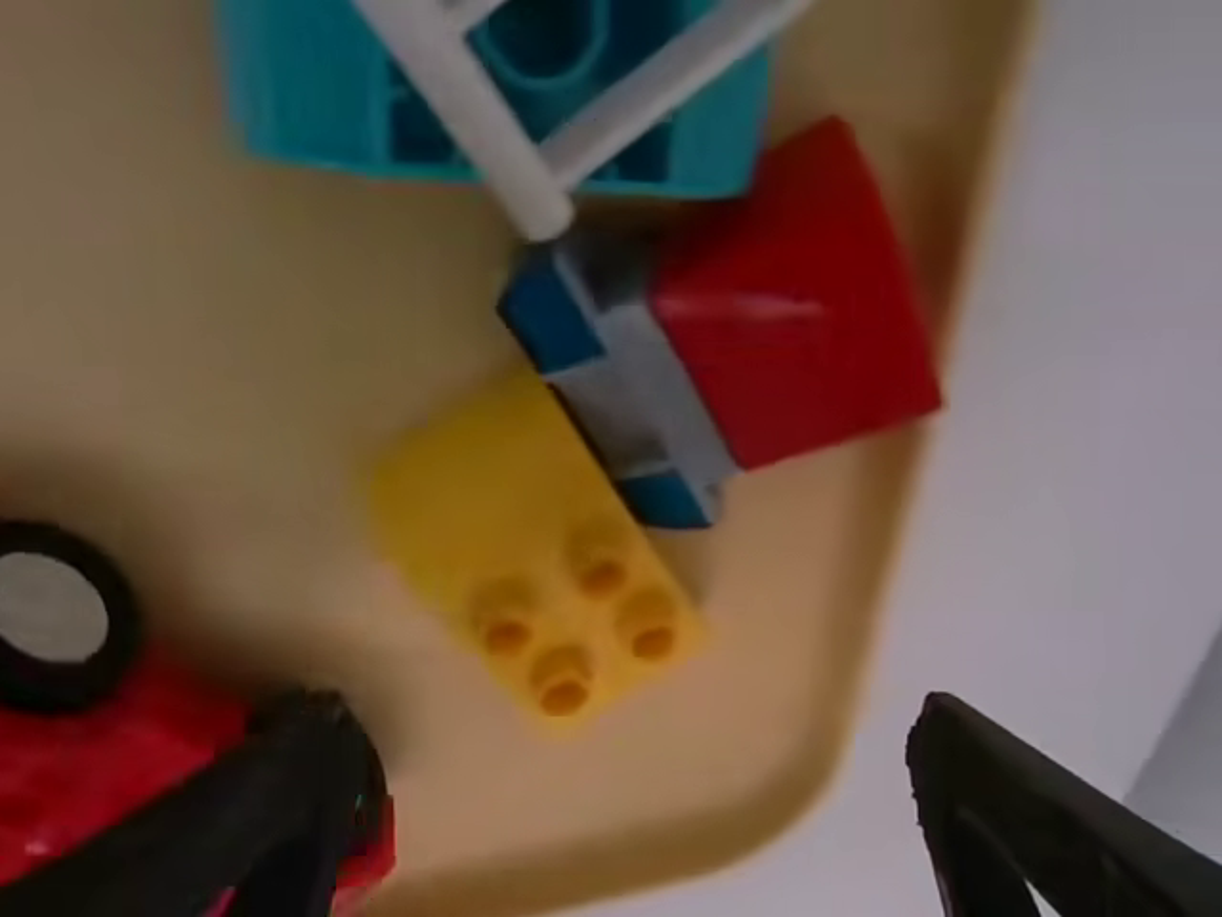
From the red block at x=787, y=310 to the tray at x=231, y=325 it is 2.9 inches.
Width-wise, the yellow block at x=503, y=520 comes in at 1.2 inches.
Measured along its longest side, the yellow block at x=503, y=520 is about 2.1 inches.
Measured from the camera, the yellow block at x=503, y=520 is 4.2 inches away.
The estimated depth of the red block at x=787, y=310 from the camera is 3.7 inches.
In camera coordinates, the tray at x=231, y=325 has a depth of 3.9 inches.
